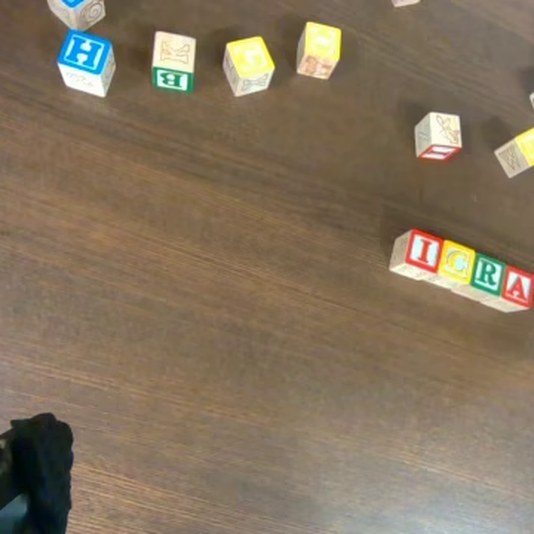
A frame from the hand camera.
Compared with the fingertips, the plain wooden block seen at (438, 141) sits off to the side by 4.4 inches to the right.
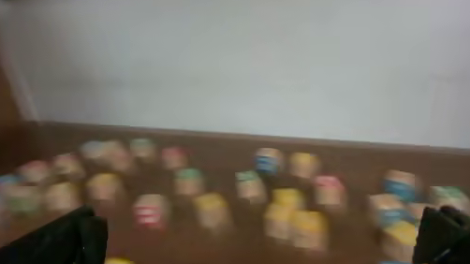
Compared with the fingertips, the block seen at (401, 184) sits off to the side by 8.5 inches to the right.
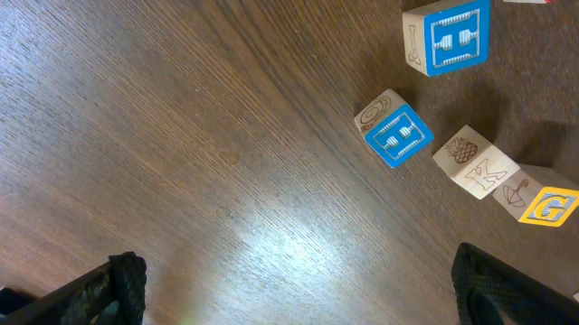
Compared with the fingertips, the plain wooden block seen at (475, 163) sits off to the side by 4.4 inches to the right.
